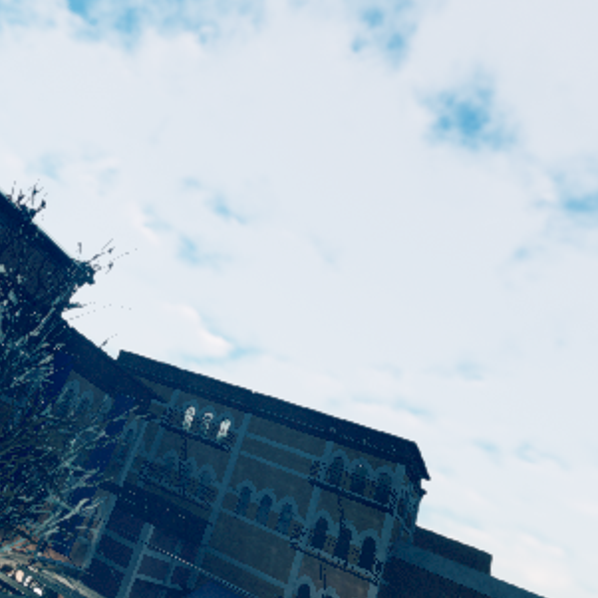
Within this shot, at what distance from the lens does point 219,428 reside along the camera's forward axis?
99.5 ft

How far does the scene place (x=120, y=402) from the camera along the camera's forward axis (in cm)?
2260

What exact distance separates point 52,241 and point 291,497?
15.1m

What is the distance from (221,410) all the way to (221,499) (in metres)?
3.95

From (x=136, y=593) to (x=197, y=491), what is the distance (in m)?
5.99

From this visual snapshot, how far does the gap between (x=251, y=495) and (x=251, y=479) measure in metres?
0.65

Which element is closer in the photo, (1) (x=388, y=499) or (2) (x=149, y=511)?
(2) (x=149, y=511)

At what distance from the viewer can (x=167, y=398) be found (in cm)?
3306

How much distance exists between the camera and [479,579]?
2930cm

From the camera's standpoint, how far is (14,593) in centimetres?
1636

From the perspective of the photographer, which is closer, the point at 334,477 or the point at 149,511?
the point at 149,511

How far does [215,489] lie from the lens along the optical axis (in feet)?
101

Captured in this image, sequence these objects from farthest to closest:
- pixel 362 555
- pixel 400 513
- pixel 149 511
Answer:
pixel 400 513 → pixel 362 555 → pixel 149 511

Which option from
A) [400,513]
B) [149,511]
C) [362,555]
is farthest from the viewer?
[400,513]

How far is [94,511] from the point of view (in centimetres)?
2354

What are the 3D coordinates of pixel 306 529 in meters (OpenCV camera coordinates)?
(-0.07, 8.78, 27.80)

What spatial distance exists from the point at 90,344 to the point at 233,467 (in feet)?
40.3

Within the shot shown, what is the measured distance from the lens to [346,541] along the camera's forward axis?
28878mm

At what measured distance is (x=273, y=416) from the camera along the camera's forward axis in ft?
103

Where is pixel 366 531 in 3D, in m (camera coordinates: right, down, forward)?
(2.27, 8.95, 28.69)

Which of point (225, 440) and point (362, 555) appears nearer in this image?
point (362, 555)

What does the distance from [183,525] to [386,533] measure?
8.08m

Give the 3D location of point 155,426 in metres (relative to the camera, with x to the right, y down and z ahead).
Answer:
(-7.35, 6.16, 32.57)
